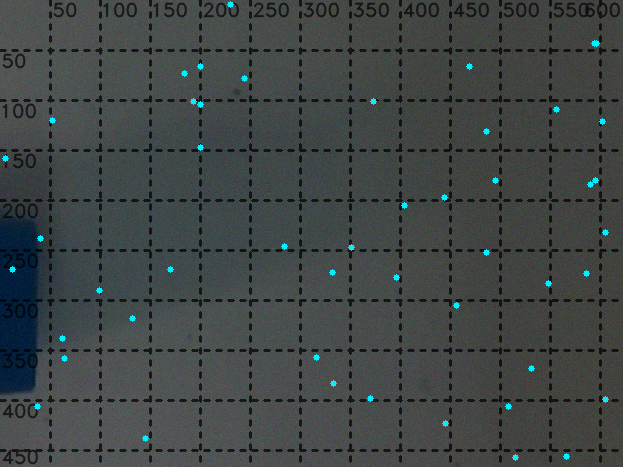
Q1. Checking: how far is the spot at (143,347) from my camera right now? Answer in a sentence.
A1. It's 276 millimetres away.

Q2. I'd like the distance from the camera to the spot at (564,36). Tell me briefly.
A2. Approximately 312 millimetres.

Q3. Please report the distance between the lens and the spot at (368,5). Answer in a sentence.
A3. That's 293 millimetres.

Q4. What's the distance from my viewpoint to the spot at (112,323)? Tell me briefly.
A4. Around 273 millimetres.

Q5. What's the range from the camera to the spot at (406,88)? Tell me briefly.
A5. About 297 millimetres.

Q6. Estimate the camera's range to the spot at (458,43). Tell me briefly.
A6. 302 millimetres from the camera.

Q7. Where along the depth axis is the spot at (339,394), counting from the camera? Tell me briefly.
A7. Roughly 293 millimetres.

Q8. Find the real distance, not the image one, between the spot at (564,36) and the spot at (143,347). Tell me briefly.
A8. Straight line: 114 millimetres.

